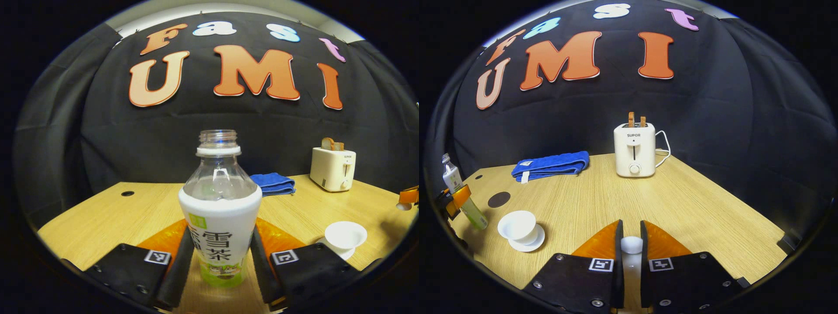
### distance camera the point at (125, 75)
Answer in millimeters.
About 508 mm

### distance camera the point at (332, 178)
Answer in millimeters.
About 322 mm

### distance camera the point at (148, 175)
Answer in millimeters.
About 632 mm

